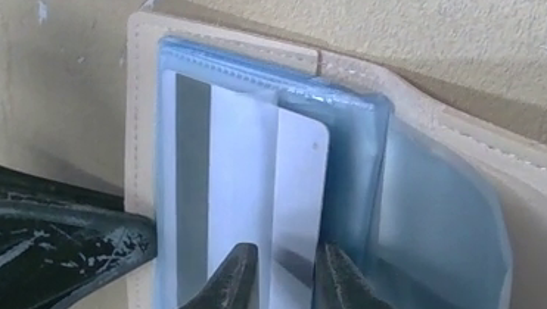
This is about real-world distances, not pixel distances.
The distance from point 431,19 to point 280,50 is 3.9 centimeters.
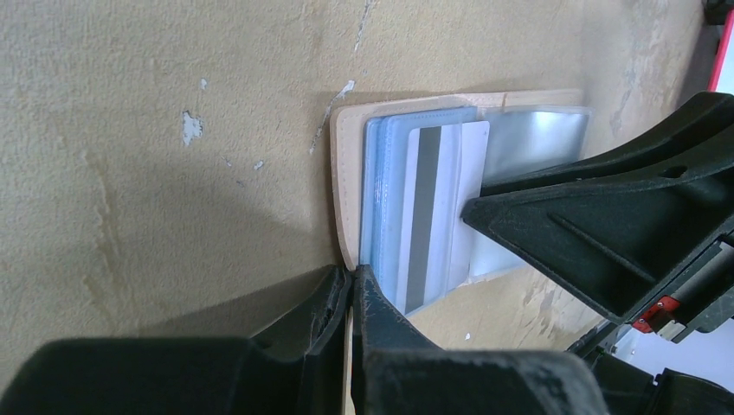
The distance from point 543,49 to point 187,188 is 20.1 centimeters.
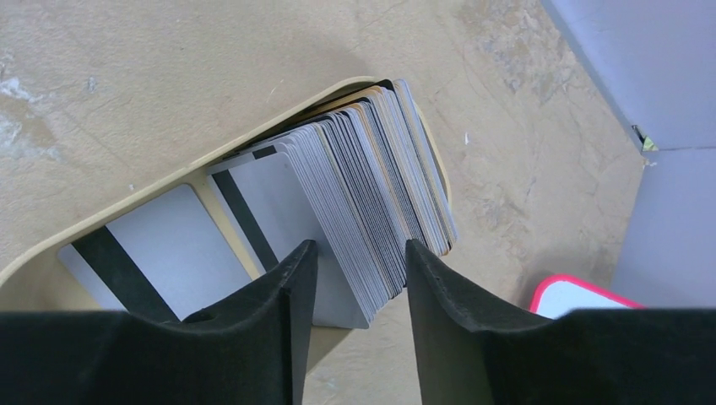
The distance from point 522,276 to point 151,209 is 28.2 centimeters.
